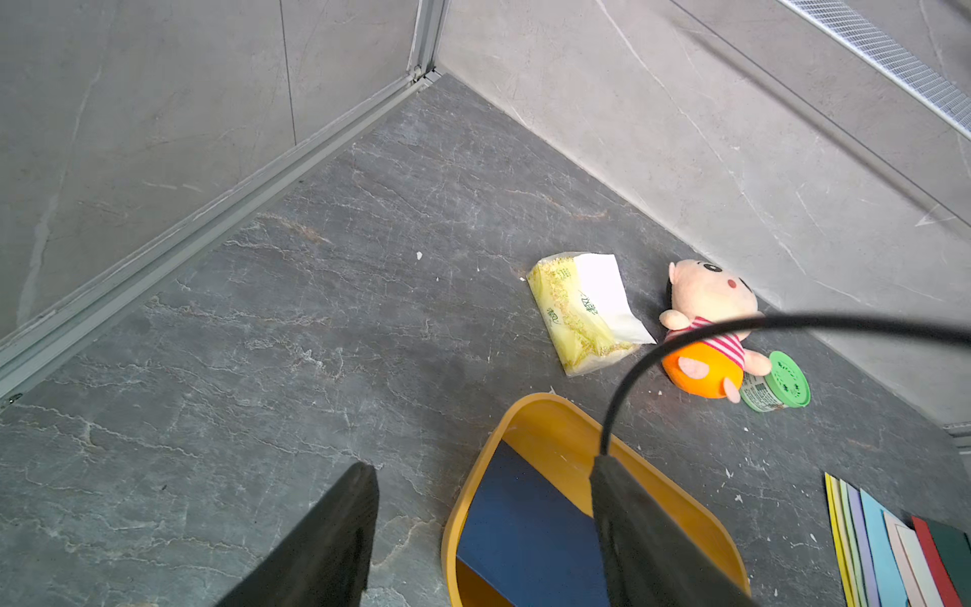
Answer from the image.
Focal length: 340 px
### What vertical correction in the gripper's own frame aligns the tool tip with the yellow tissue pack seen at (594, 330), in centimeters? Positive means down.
11.2

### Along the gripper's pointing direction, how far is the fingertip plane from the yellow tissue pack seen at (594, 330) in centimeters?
24.4

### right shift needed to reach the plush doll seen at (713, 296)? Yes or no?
yes

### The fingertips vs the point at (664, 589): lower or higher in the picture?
higher

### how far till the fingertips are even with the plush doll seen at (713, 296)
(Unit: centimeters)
30.9

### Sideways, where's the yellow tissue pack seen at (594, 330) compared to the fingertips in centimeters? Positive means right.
11.8

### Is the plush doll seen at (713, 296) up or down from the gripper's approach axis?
down

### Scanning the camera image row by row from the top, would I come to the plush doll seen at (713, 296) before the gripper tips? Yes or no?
yes

